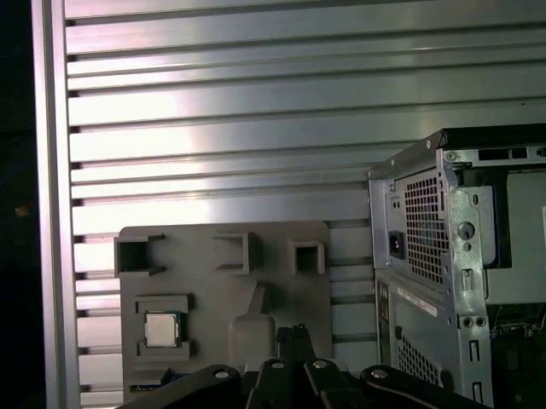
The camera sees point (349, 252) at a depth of 35.4 centimeters.
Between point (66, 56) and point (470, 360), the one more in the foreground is point (470, 360).
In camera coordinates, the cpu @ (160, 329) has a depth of 33.7 centimeters.
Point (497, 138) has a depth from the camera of 18.5 centimeters.
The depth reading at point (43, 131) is 36.7 centimeters.
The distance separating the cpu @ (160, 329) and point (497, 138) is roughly 32.4 centimeters.
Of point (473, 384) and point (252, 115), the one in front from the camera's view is point (473, 384).
